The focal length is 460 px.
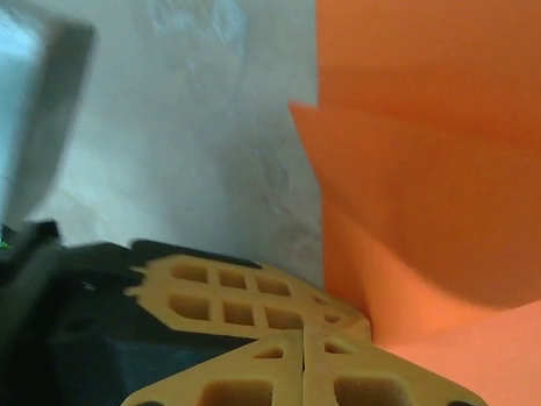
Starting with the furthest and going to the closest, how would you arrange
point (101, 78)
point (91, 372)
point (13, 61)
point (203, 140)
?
point (101, 78)
point (203, 140)
point (91, 372)
point (13, 61)

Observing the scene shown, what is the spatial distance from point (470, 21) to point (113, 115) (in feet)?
0.450

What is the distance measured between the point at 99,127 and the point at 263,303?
0.111 meters

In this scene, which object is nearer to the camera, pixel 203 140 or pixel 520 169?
pixel 520 169

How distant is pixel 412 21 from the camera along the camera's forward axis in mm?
91

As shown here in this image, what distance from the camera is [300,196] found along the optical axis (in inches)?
5.14

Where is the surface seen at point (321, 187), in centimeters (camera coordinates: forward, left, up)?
(12.3, -1.4, 0.4)

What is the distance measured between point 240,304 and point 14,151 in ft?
0.202

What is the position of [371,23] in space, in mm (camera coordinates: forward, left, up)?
(97, -22, 39)

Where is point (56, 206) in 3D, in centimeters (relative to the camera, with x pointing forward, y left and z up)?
(24.8, 11.2, -0.2)

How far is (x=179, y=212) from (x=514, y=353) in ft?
0.390

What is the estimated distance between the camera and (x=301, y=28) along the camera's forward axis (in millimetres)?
109

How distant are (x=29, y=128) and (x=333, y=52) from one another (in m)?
0.065

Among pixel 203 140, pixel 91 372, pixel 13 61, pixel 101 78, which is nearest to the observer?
pixel 13 61

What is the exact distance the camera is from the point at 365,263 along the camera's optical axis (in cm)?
12.3

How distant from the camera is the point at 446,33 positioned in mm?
87

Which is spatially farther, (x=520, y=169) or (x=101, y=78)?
(x=101, y=78)

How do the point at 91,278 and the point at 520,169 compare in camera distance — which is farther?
the point at 91,278

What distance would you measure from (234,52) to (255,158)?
1.21 inches

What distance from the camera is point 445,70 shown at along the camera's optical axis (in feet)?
0.296

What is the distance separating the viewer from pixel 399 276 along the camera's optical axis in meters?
0.117

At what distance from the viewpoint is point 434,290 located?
112 millimetres

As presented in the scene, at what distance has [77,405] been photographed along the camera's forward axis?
3.85 inches
